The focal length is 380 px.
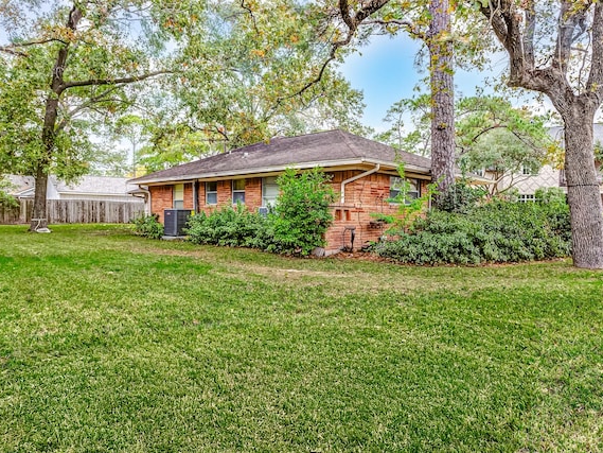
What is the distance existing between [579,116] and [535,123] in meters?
9.28

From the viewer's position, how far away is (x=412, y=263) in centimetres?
787

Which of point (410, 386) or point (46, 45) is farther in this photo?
point (46, 45)

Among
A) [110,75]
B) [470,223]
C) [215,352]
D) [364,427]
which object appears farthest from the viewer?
[110,75]

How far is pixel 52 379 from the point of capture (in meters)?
2.64

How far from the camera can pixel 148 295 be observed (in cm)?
485

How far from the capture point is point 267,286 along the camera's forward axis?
5403mm

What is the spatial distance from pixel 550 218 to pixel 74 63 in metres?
17.5

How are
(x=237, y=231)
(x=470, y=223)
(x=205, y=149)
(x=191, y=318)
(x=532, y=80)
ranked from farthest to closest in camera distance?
(x=205, y=149) → (x=237, y=231) → (x=470, y=223) → (x=532, y=80) → (x=191, y=318)

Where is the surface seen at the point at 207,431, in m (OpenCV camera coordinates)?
(-0.52, 1.13, 2.10)

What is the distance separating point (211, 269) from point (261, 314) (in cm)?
296

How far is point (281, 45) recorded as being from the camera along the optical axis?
29.4ft

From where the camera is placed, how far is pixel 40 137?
1503 cm

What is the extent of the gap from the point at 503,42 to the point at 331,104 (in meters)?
9.83

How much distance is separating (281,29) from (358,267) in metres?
5.52

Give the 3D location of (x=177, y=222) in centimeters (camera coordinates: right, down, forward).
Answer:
(-443, -15, 1355)

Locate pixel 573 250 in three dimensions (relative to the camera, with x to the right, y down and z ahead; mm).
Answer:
(5271, 472, 7333)

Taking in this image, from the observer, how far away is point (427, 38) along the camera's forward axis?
6470 millimetres

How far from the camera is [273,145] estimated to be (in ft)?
47.0

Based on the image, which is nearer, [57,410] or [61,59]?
[57,410]

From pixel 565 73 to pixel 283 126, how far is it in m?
18.5

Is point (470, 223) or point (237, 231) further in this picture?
point (237, 231)

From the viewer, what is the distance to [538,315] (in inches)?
158
